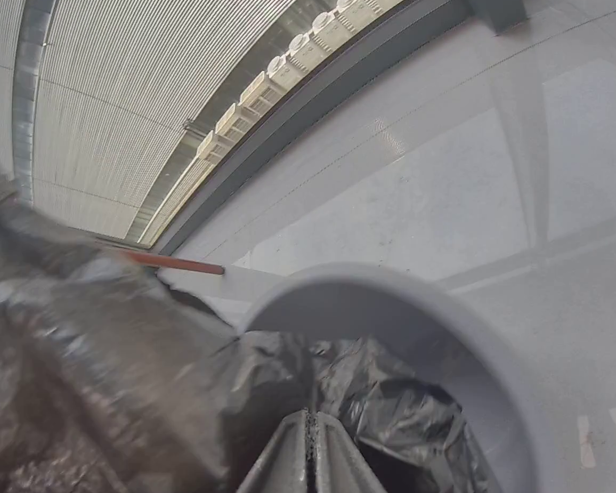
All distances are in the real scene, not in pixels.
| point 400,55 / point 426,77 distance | 0.085 m |
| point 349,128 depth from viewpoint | 0.517 m |
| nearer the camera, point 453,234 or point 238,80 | point 453,234 |
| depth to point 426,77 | 0.414 m |
